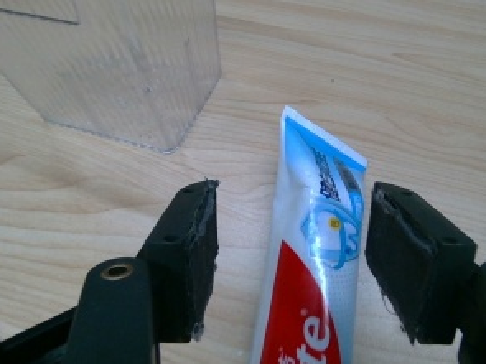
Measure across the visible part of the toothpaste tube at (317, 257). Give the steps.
Real size ≈ 3.6 cm
Edge pixels: (269, 251), (357, 263)
Apparent size = √((357 − 269)² + (263 − 251)²) = 89 px
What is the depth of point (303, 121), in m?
0.18
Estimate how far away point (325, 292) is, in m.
0.13
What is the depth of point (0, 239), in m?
0.19
